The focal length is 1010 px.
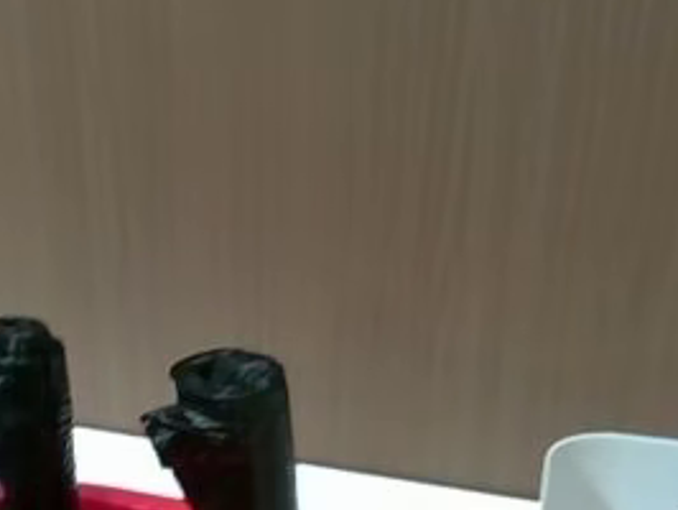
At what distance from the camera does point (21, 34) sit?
1.983 ft

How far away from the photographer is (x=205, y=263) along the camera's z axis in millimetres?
621

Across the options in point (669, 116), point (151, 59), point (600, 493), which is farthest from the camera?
point (151, 59)

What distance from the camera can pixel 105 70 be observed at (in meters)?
0.599

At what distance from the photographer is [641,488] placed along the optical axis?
1.468 feet

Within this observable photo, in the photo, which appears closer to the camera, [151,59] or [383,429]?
[151,59]

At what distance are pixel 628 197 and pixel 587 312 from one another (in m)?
0.067

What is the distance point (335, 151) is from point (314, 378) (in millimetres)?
143

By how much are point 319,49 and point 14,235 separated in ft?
0.776

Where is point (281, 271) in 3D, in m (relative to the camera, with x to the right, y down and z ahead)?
(-0.036, 0.011, 0.612)

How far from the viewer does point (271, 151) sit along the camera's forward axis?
23.33 inches

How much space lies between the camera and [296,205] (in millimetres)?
598

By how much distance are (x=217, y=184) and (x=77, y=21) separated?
0.127 m

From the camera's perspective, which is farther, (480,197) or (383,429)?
(383,429)

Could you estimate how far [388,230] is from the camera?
0.591 m

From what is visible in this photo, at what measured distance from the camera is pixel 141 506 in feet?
1.499

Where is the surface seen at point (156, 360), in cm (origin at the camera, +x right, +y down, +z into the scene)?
(-12.0, 6.9, 64.8)

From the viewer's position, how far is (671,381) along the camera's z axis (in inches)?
22.91

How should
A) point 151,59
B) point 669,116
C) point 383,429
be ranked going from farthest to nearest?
point 383,429, point 151,59, point 669,116

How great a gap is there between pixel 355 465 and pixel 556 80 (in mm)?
261

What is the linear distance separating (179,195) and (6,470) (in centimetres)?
24.2

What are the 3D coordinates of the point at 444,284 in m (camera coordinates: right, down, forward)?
(0.059, 0.018, 0.593)
